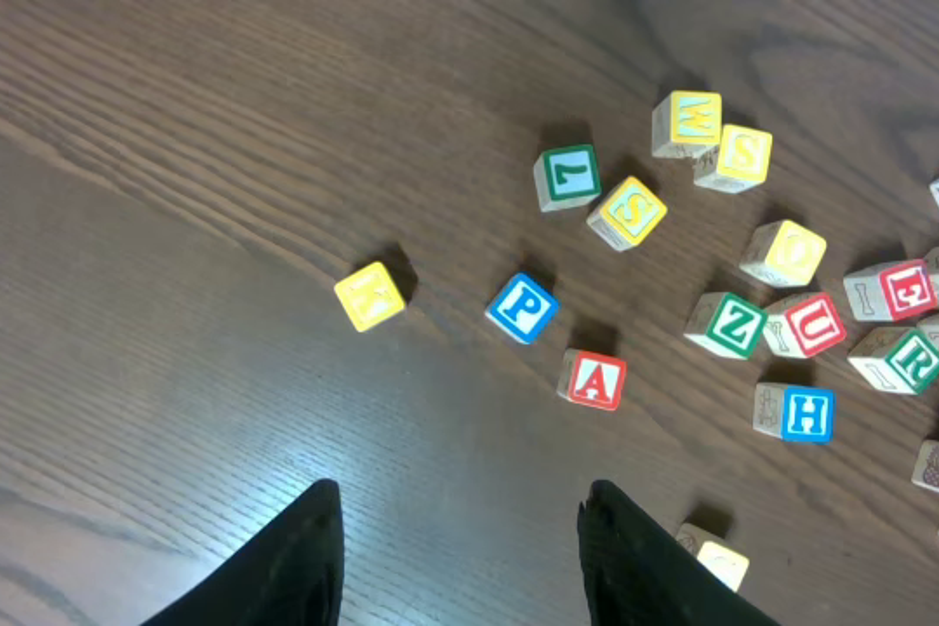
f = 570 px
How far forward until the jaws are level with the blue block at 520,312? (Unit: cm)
21.7
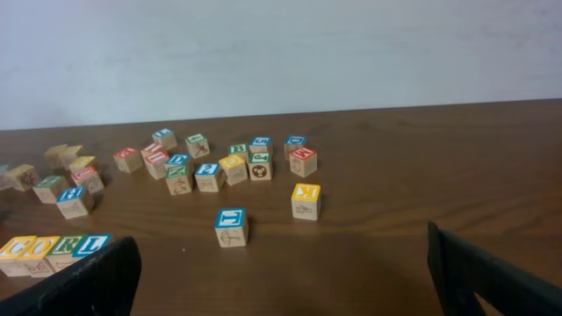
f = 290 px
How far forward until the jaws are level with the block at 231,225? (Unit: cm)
17.3
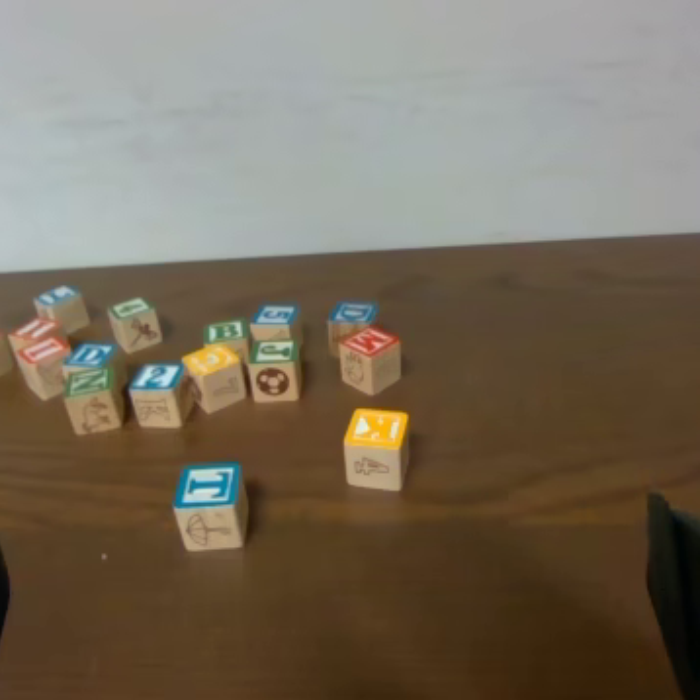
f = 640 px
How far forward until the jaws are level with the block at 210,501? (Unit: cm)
17.3
